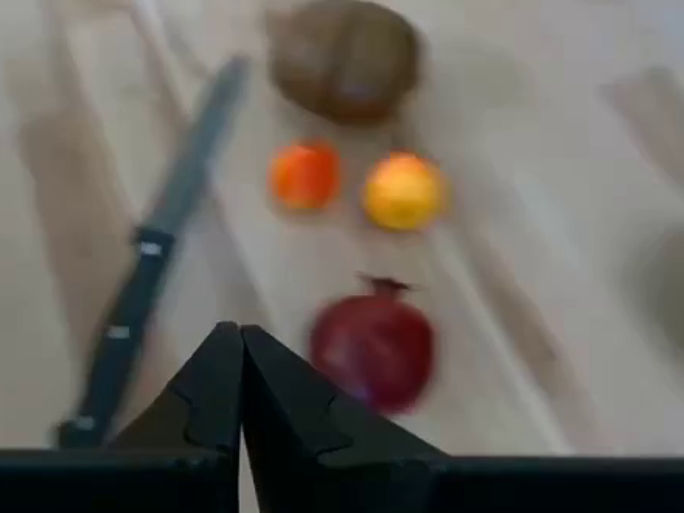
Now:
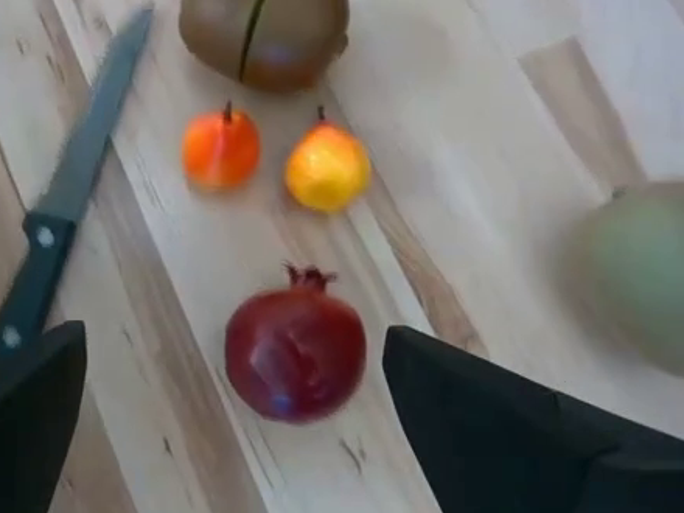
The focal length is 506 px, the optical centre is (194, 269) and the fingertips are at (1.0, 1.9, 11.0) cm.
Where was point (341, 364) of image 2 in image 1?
[414, 363]
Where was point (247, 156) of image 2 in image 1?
[329, 181]
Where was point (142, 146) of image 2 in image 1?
[233, 173]
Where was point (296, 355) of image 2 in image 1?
[373, 353]
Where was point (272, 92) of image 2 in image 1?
[352, 125]
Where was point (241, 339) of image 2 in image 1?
[323, 339]
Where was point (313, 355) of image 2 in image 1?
[388, 354]
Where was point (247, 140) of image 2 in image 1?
[329, 167]
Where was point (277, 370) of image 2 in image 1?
[356, 366]
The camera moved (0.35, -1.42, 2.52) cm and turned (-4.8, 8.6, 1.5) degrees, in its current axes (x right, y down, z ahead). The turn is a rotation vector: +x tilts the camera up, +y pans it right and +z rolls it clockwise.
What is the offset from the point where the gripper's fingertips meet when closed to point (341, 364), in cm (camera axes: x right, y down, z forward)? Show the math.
Match in image 1: (414, 363)
Lens distortion: small
Corrected for the turn = (414, 363) rotated by (4.8, -8.6, -1.5) degrees = (328, 312)
Disparity in y = 312 - 364 = -52 px
Pixels from centre = 312 - 269 = 43 px
Depth = (focal length * move down - pixels from centre * move ahead) / disparity = (506 * (-1.42) - 43 * 2.52) / (-52) = (-718.52 - 108.36) / (-52) = -826.88 / (-52) = 15.9 cm
Right of the camera = (x - centre x) * depth / focal length = (341 - 194) * 15.9 / 506 = 4.6 cm
Down from the camera = (y - centre y) * depth / focal length = (364 - 269) * 15.9 / 506 = 3.0 cm
From the fingertips = (right, down, depth) - fingertips = (4.6, 3.0, 15.9) - (1.0, 1.9, 11.0) = (3.6, 1.1, 4.9) cm
Between the fingers? no
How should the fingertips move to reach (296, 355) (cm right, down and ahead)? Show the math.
Match in image 1: (373, 353)
Lens distortion: small
Corrected for the turn = (373, 353) rotated by (4.8, -8.6, -1.5) degrees = (291, 304)
Disparity in y = 304 - 355 = -51 px
Pixels from centre = 304 - 269 = 35 px
Depth = (focal length * move down - pixels from centre * move ahead) / disparity = (506 * (-1.42) - 35 * 2.52) / (-51) = (-718.52 - 88.2) / (-51) = -806.72 / (-51) = 15.8 cm
Right of the camera = (x - centre x) * depth / focal length = (296 - 194) * 15.8 / 506 = 3.2 cm
Down from the camera = (y - centre y) * depth / focal length = (355 - 269) * 15.8 / 506 = 2.7 cm
From the fingertips = (right, down, depth) - fingertips = (3.2, 2.7, 15.8) - (1.0, 1.9, 11.0) = (2.2, 0.8, 4.8) cm
Between the fingers? no
